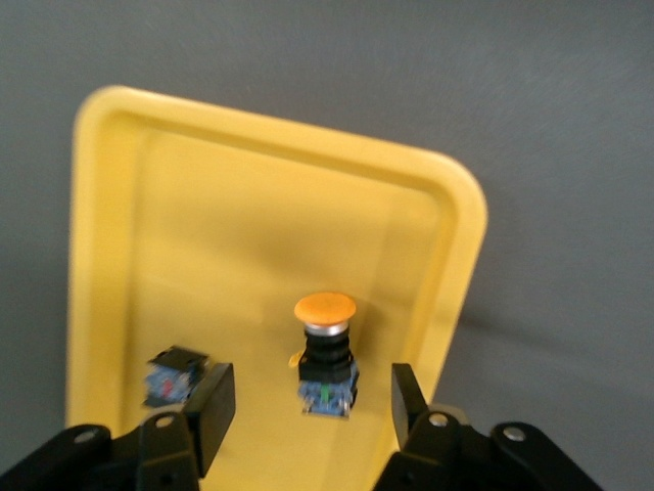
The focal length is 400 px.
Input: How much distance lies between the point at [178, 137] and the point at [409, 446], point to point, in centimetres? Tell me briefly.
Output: Best guess: 25.0 cm.
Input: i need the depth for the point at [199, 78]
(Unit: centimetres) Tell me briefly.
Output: The point at [199, 78] sits about 26.5 cm away.
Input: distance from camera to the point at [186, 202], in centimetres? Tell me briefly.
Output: I'd say 28.4 cm.
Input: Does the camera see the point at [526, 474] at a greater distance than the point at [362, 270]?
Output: no
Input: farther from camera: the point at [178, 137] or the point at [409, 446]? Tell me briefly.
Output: The point at [178, 137] is farther.
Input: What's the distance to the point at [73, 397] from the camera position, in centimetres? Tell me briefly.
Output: Close to 31.2 cm.
